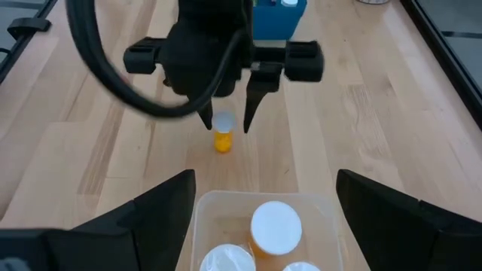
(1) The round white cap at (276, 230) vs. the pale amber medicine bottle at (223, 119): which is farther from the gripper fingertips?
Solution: The pale amber medicine bottle.
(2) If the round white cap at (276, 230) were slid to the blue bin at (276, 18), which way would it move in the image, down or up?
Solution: Up.
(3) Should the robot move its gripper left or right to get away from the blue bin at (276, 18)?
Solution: Left.
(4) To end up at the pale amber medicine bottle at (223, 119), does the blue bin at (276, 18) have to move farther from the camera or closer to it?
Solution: Closer.
